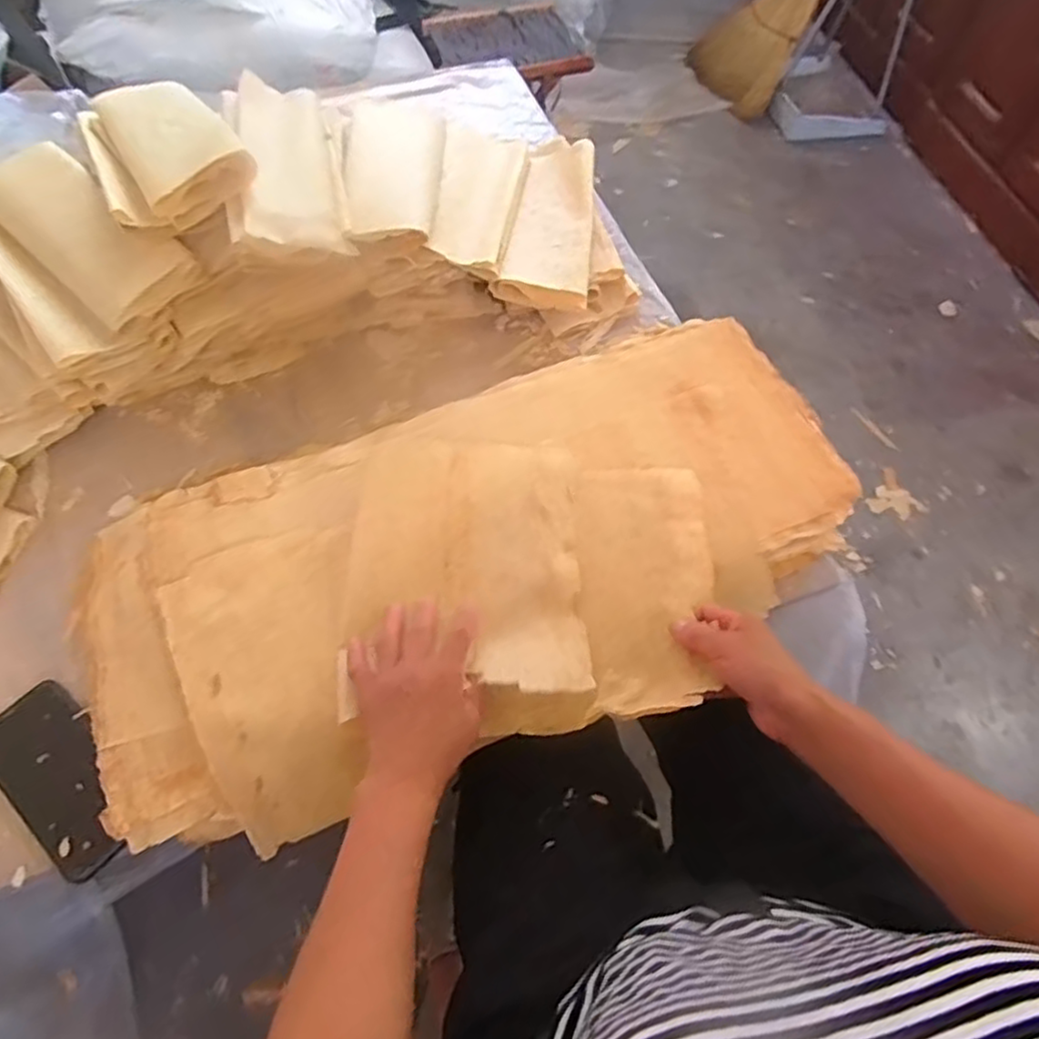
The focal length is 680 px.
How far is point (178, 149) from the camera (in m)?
0.703
